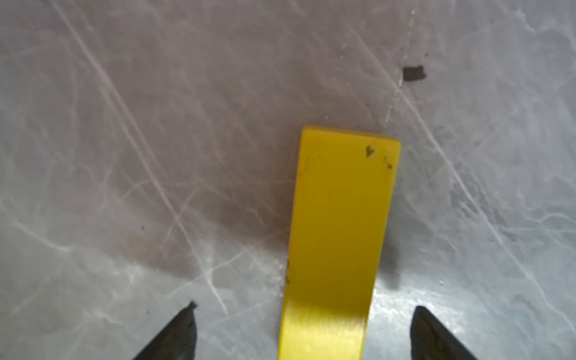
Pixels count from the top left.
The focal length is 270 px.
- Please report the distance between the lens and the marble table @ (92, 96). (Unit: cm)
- About 9.7 centimetres.
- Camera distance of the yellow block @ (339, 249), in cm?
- Estimated at 8.8 centimetres.
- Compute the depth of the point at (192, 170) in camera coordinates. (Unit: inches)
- Close to 3.9 inches.
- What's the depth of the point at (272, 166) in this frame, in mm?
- About 97 millimetres from the camera.
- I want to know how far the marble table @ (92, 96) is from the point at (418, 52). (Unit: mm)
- Roughly 109 millimetres.
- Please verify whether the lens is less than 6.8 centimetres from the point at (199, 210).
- No.
